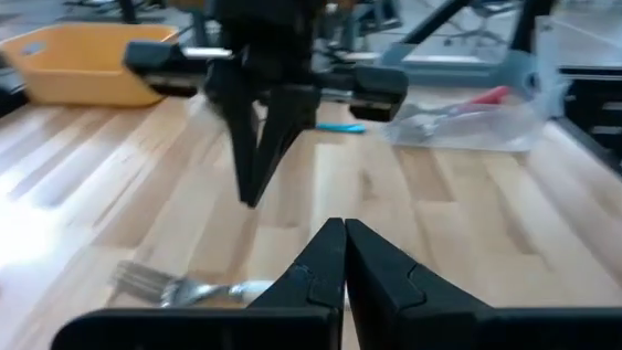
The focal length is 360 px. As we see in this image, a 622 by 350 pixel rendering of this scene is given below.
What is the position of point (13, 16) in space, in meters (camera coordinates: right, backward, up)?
(-3.748, -4.488, 2.007)

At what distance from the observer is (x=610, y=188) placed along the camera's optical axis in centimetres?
35.1

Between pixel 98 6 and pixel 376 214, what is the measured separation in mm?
6261

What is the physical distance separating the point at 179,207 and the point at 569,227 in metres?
0.34

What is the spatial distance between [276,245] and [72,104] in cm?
39.8

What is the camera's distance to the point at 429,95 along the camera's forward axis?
54.5cm

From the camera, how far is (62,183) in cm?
34.5

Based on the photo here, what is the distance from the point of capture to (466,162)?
388 mm

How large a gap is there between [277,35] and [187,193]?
0.601ft

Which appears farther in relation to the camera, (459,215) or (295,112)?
(459,215)

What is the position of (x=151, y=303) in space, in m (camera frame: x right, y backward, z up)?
(-0.105, -0.236, -0.084)

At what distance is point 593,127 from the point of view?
0.60 meters

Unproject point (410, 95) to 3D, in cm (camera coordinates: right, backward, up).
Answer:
(15.2, -54.5, 12.2)

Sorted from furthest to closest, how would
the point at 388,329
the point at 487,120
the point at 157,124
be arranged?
the point at 157,124 → the point at 487,120 → the point at 388,329

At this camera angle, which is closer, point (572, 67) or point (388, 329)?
point (388, 329)

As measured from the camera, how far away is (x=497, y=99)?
479 mm

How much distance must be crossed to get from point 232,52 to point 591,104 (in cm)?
62.0

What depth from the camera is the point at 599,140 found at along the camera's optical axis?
0.61 m

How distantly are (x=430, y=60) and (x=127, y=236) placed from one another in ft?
1.61

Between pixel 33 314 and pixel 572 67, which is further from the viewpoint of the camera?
pixel 572 67

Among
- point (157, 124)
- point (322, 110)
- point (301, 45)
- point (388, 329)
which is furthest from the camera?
point (322, 110)

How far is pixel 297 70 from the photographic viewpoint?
0.23 metres

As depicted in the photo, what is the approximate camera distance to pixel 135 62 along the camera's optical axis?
0.23 metres
